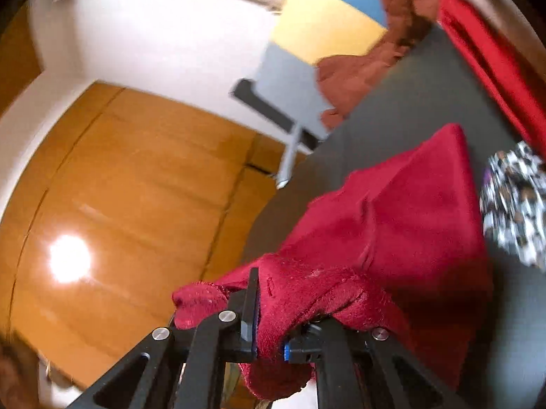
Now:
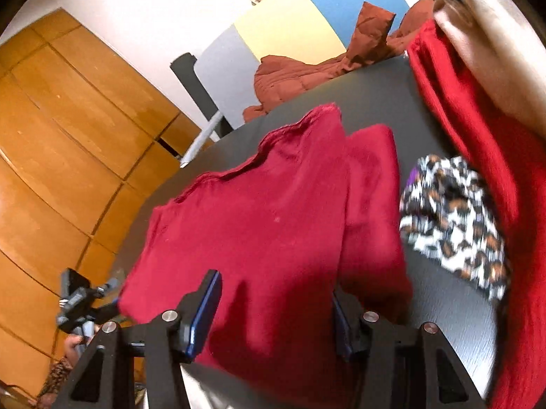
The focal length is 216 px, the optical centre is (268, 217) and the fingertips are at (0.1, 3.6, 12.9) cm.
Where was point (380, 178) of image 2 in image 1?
[458, 179]
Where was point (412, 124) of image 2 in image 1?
[476, 110]
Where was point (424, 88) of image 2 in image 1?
[474, 66]
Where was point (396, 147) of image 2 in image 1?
[467, 143]
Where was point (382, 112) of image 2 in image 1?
[449, 101]
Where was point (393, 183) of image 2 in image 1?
[469, 184]
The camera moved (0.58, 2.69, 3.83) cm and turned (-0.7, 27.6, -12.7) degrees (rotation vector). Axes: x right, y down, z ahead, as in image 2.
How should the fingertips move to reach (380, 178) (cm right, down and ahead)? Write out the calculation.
In image 1: (458, 179)
Lens distortion: too large to triangulate
Depth by eye ≈ 12.3 cm
Right of the camera ≈ 7.2 cm
Down from the camera ≈ -2.5 cm
From the fingertips = (right, down, depth) − fingertips = (7.2, -2.5, 12.3) − (0.1, 3.6, 12.9) = (7.1, -6.1, -0.6) cm
Would the fingertips close on that exact spot? no
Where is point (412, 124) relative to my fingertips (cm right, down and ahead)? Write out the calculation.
In image 1: (476, 110)
Lens distortion: too large to triangulate
Depth by eye ≈ 18.3 cm
Right of the camera ≈ 16.1 cm
Down from the camera ≈ -10.3 cm
From the fingertips = (right, down, depth) − fingertips = (16.1, -10.3, 18.3) − (0.1, 3.6, 12.9) = (16.0, -13.9, 5.4) cm
Would the fingertips close on that exact spot? no
